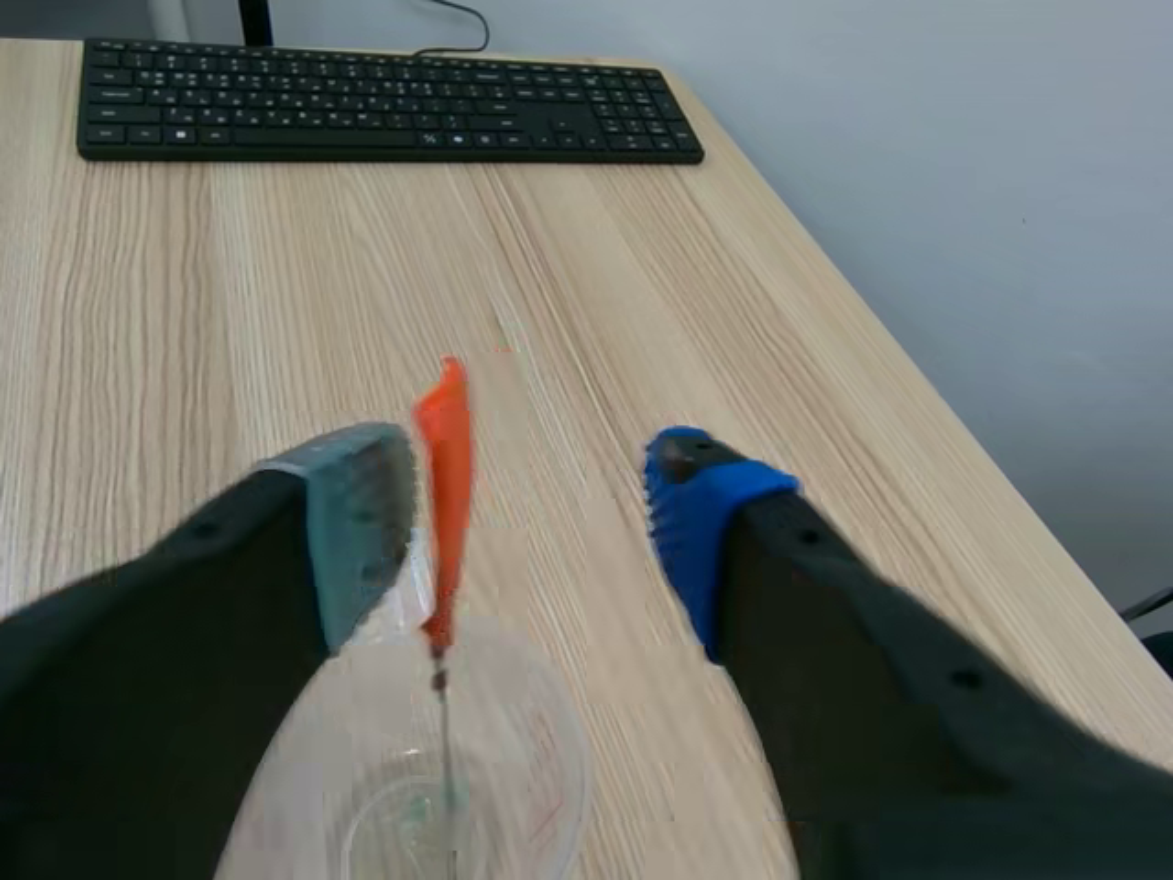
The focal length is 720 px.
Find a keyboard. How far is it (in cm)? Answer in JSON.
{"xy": [186, 101], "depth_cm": 44.4}
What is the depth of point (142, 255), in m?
0.379
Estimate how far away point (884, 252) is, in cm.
68.2
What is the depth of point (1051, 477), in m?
0.781
